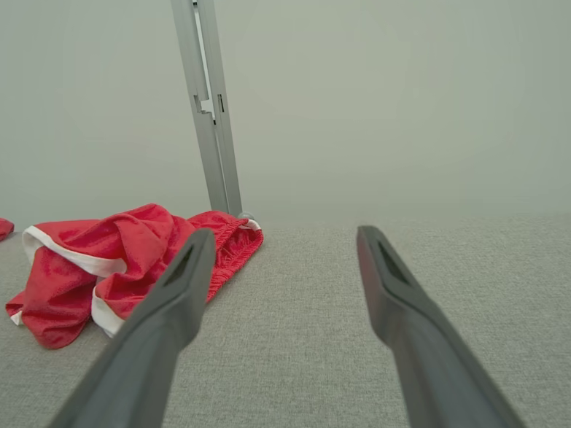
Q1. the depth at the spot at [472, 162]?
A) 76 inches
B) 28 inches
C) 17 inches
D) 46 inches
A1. B)

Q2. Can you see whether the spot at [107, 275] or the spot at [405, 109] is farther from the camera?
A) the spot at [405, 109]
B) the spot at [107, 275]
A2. A)

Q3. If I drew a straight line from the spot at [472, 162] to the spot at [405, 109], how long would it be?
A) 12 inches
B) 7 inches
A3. B)

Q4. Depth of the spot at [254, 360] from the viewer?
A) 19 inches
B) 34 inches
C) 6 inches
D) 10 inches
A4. D)

